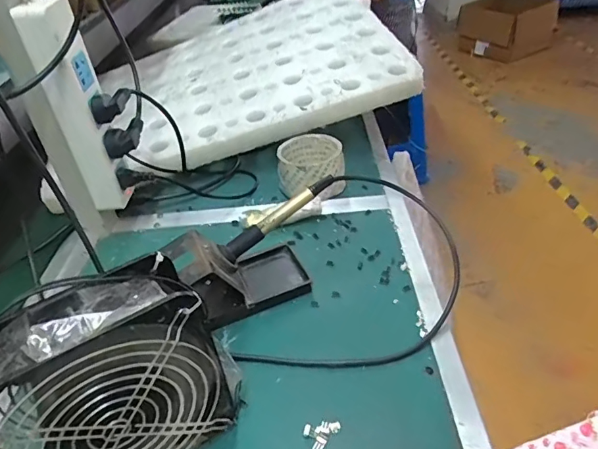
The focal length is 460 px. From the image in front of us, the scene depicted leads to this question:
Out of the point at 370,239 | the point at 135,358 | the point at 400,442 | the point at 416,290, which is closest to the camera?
the point at 135,358

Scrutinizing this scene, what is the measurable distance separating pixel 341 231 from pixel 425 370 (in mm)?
201

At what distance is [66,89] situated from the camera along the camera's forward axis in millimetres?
460

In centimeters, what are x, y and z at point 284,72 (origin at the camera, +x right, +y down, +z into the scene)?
(-2.2, -23.5, 70.9)

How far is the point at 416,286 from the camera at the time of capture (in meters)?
0.454

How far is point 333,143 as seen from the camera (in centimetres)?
61.2

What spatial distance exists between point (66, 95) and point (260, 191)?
26.0 cm

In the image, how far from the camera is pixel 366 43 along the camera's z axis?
714 millimetres

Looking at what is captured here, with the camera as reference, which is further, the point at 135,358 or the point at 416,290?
the point at 416,290

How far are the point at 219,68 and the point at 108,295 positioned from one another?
22.46 inches

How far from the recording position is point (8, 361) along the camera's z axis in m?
0.250

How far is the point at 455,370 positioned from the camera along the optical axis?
376mm

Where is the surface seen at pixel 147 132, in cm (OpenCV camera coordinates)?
(-22.9, -13.8, 68.9)

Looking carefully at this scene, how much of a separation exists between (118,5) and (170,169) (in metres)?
1.561

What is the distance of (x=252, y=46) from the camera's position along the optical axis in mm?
793

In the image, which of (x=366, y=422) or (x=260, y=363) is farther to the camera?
(x=260, y=363)

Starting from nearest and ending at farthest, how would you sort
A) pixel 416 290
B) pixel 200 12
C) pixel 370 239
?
pixel 416 290
pixel 370 239
pixel 200 12

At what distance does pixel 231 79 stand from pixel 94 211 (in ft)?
1.012

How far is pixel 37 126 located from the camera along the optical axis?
1.591 feet

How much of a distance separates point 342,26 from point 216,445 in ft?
2.172

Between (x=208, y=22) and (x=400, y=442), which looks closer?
(x=400, y=442)

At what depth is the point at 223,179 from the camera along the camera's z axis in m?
0.668

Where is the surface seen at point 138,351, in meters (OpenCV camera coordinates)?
(-0.095, 0.075, 0.271)
